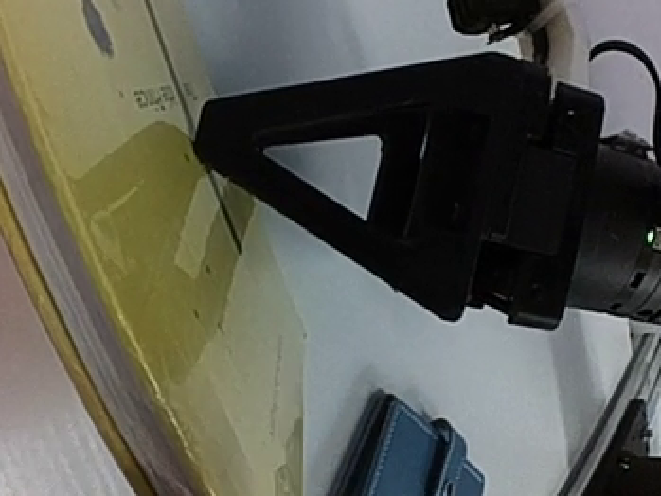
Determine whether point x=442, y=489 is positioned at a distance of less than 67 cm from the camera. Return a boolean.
true
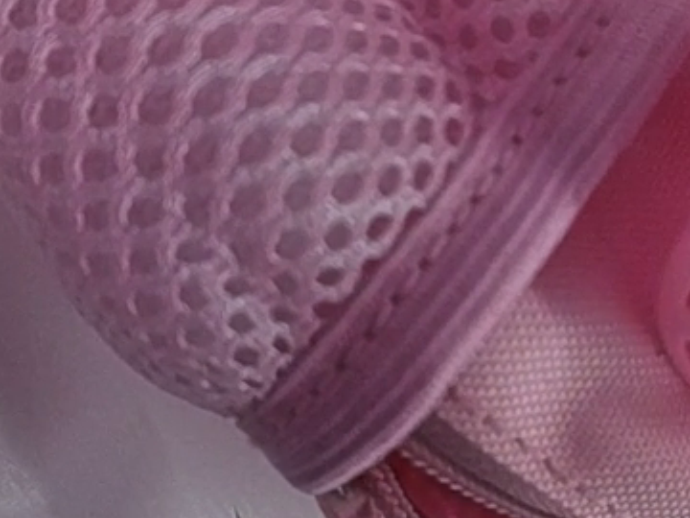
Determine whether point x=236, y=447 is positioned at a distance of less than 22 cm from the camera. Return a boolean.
true
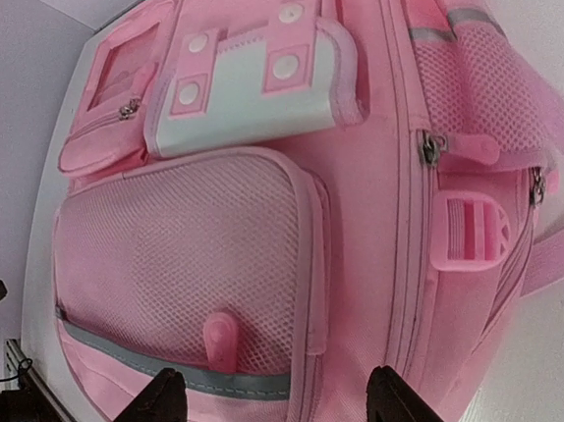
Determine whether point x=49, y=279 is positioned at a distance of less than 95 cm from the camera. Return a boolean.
true
